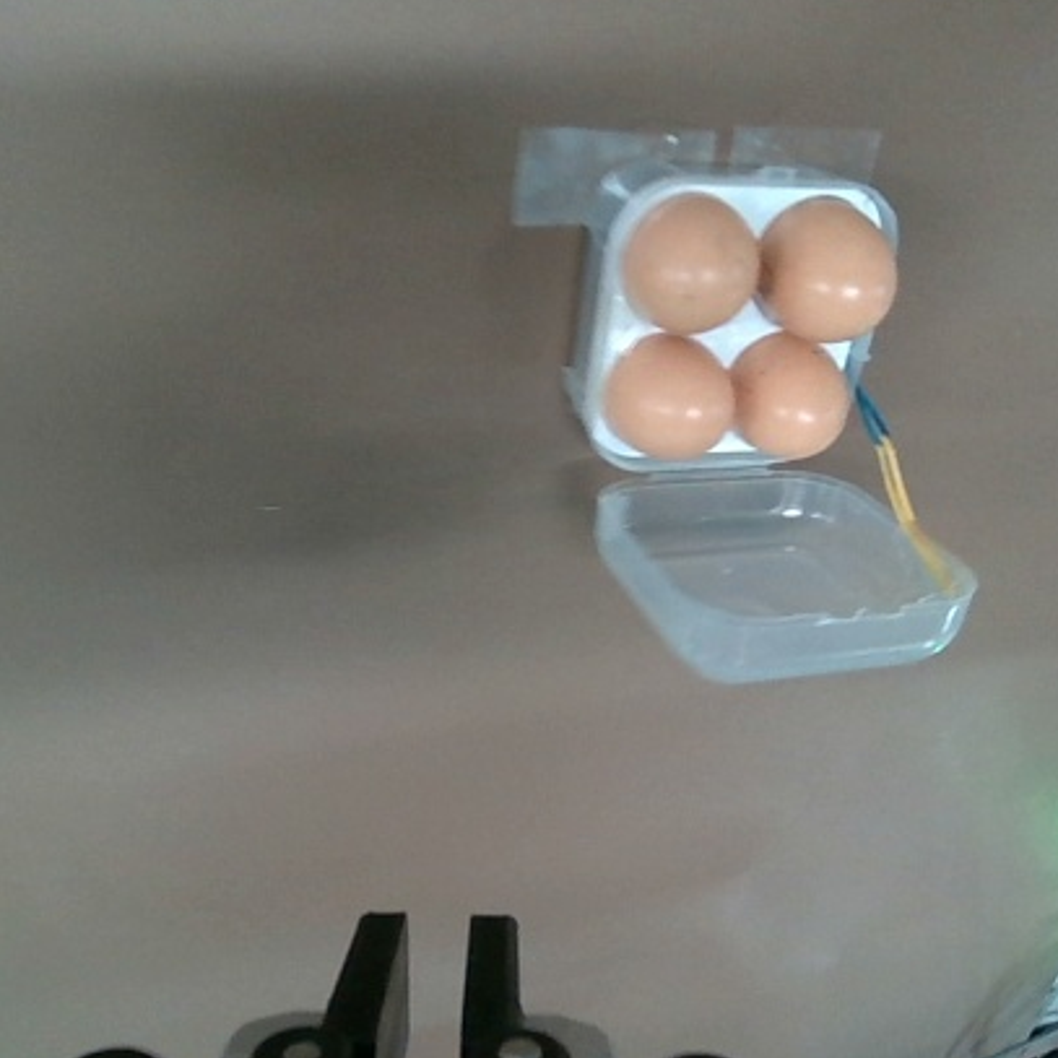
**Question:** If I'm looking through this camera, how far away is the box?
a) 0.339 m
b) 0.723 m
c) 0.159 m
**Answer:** a) 0.339 m

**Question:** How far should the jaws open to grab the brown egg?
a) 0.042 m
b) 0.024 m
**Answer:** a) 0.042 m

